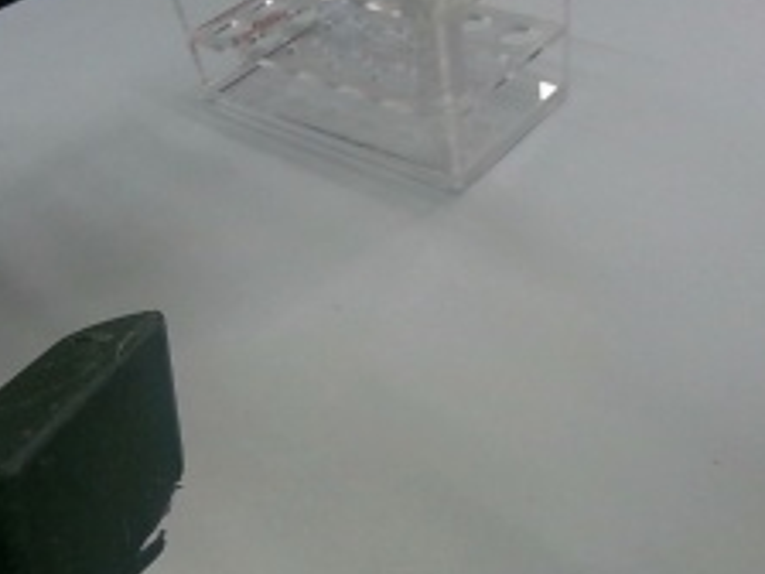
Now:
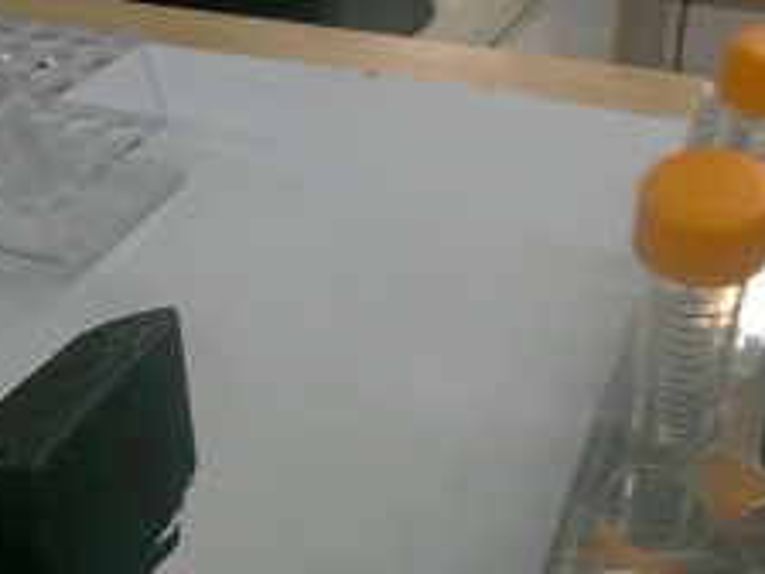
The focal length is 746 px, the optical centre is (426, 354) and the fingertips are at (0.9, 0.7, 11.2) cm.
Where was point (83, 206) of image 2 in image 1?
[469, 117]
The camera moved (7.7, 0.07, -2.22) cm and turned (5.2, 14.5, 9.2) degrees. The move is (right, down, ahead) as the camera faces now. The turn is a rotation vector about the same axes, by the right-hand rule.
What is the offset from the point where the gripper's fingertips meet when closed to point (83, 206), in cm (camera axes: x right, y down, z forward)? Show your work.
In image 1: (469, 117)
Lens distortion: small
Corrected for the turn = (469, 117) rotated by (-5.2, -14.5, -9.2) degrees = (247, 196)
Disparity in x = 247 − 83 = 164 px
Pixels from centre = 247 − 426 = -179 px
Depth = (focal length × move right − pixels from centre × move ahead) / disparity = (746 × 7.7 − (-179) × (-2.22)) / 164 = (5744.2 − 397.38) / 164 = 5346.82 / 164 = 32.6 cm
Right of the camera = (x − centre x) × depth / focal length = (83 − 426) × 32.6 / 746 = -15.0 cm
Down from the camera = (y − centre y) × depth / focal length = (206 − 354) × 32.6 / 746 = -6.5 cm
From the fingertips = (right, down, depth) − fingertips = (-15.0, -6.5, 32.6) − (0.9, 0.7, 11.2) = (-15.9, -7.2, 21.4) cm
Between the fingers? no
